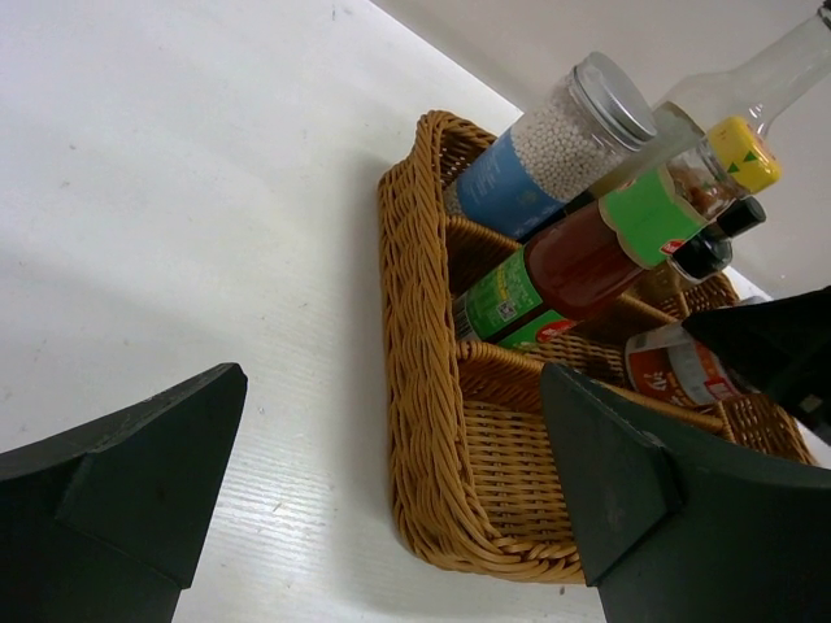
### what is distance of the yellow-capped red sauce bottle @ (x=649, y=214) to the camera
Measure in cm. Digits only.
22.2

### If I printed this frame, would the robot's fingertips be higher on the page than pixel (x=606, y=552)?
yes

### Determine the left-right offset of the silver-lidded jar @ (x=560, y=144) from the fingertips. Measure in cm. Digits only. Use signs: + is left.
-8.9

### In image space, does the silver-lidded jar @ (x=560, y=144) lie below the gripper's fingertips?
no

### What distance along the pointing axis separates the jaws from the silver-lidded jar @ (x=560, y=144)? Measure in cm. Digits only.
16.6

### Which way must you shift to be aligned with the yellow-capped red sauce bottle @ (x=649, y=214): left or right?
right

